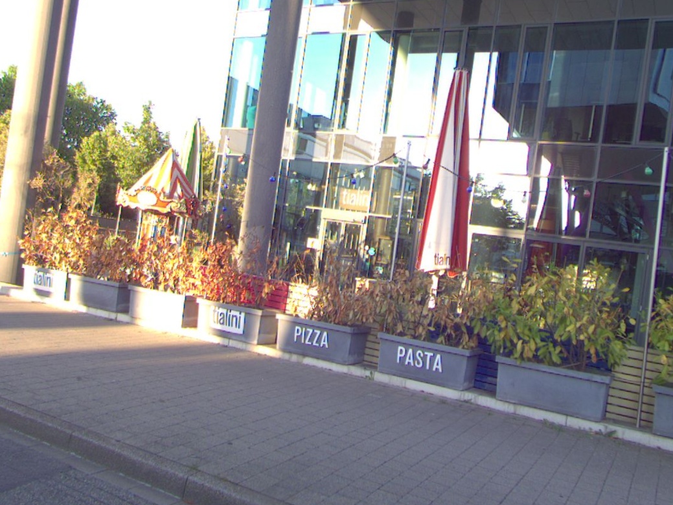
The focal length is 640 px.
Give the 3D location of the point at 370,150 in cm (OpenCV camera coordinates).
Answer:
(88, -261, 1688)

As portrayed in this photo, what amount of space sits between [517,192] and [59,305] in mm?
6795

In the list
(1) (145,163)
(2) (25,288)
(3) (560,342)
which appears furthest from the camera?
(1) (145,163)

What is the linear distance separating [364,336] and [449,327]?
109cm

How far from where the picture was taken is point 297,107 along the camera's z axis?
59.1ft

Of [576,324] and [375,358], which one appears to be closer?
[576,324]

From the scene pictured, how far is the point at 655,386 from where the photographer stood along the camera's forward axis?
606 cm

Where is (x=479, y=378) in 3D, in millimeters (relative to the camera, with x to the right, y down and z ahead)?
(1522, 1306, 6922)

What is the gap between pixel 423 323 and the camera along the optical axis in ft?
23.7

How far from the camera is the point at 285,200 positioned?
59.3 ft

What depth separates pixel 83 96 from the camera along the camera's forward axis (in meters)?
75.0

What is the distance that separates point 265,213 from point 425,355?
19.3ft

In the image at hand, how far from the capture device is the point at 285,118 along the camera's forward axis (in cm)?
1188

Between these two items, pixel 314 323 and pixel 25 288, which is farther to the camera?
pixel 25 288

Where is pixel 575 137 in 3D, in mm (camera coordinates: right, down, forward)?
(5323, -2462, 14410)

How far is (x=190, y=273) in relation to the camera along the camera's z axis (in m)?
8.43

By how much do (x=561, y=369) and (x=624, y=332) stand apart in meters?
0.68

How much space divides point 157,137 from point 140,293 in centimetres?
2334

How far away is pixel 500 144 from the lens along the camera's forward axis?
15.3 meters

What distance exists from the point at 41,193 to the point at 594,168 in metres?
11.5

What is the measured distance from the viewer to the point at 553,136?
14700mm

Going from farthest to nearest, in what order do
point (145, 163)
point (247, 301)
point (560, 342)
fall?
point (145, 163)
point (247, 301)
point (560, 342)

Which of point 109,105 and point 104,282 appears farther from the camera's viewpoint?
point 109,105
